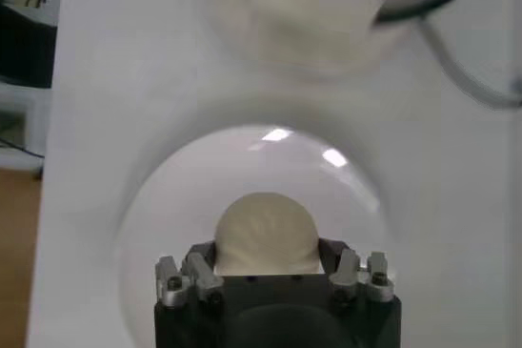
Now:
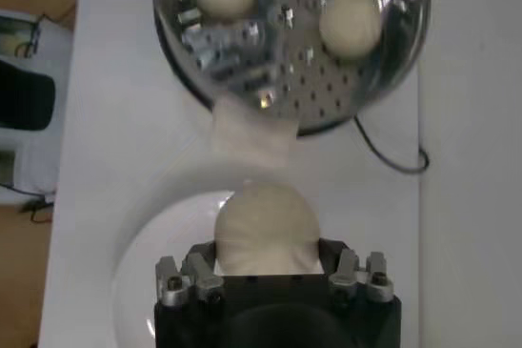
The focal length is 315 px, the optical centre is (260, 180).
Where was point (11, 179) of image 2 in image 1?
[23, 142]
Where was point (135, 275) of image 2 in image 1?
[146, 229]
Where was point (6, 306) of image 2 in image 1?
[29, 278]
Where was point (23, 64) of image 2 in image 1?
[34, 14]
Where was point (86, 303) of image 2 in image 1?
[86, 265]
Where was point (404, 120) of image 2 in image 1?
[495, 36]
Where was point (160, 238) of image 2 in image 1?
[177, 184]
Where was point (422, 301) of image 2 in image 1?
[518, 274]
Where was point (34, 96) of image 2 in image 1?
[44, 49]
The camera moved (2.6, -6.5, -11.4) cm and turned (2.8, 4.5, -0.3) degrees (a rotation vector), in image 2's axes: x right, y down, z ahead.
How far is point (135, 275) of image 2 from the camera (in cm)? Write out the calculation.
Match in image 1: (146, 229)
Lens distortion: small
With the camera's turn undone = (146, 229) rotated by (-2.8, -4.5, 0.3) degrees = (116, 246)
Disparity in y = 246 - 275 = -29 px
Pixels from centre = 246 - 180 = 66 px
Depth = (focal length · move down - pixels from centre · move ahead) / disparity = (315 · (-6.5) - 66 · (-11.4)) / (-29) = (-2047.5 - (-752.4)) / (-29) = -1295.1 / (-29) = 44.7 cm
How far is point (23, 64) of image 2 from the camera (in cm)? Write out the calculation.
Match in image 1: (34, 14)
Lens distortion: small
With the camera's turn undone = (34, 14) rotated by (-2.8, -4.5, 0.3) degrees = (2, 22)
Disparity in y = 22 - 64 = -42 px
Pixels from centre = 22 - 180 = -158 px
Depth = (focal length · move down - pixels from centre · move ahead) / disparity = (315 · (-6.5) - (-158) · (-11.4)) / (-42) = (-2047.5 - 1801.2) / (-42) = -3848.7 / (-42) = 91.6 cm
